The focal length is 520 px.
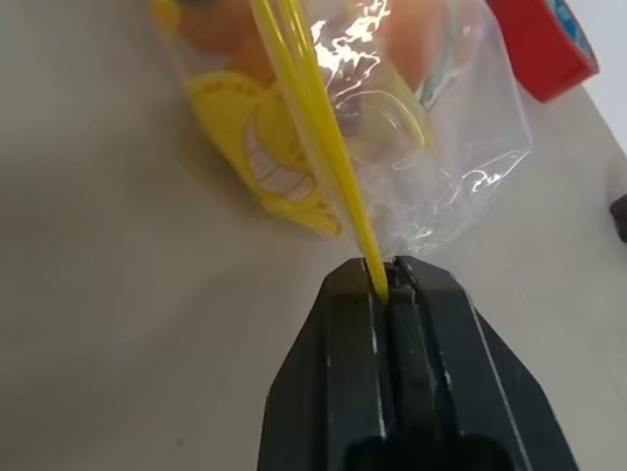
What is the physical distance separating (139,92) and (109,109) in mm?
11

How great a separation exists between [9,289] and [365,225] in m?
0.063

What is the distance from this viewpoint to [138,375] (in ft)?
0.326

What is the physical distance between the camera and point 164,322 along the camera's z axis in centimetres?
10.8

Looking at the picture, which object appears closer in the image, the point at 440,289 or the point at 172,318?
the point at 440,289

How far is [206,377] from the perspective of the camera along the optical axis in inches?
4.29

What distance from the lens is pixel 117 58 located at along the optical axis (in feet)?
0.420

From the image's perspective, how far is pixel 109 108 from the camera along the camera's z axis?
121 millimetres

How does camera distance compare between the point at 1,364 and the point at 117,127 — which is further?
the point at 117,127

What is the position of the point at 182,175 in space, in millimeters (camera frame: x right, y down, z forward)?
(-32, -15, 127)

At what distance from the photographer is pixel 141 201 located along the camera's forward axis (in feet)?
0.382

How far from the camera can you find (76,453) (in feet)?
0.286

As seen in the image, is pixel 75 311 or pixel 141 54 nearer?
pixel 75 311

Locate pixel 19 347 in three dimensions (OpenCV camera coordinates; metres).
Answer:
(-0.050, 0.019, 0.088)

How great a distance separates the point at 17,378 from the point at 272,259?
0.065m

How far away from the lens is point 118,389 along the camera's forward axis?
0.315 ft

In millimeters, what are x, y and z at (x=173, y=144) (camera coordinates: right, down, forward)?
(-35, -23, 129)

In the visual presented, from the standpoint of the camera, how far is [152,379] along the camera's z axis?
101mm

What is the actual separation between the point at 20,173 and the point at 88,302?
0.029 m

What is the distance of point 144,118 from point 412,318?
87mm
